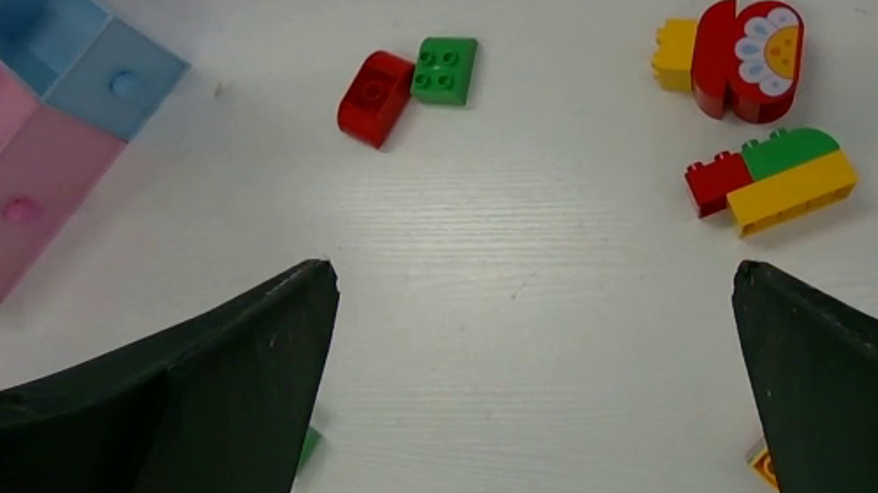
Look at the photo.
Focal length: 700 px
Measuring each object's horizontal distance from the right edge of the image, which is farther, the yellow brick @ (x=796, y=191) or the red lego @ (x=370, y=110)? The red lego
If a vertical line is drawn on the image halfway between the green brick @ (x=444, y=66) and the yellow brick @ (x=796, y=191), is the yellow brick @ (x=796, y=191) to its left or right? Right
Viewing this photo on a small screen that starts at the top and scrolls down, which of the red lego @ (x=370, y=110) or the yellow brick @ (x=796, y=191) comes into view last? The yellow brick
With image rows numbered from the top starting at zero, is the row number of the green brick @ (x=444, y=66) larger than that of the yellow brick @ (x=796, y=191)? No
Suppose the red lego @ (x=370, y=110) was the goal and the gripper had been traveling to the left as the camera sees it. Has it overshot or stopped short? Stopped short
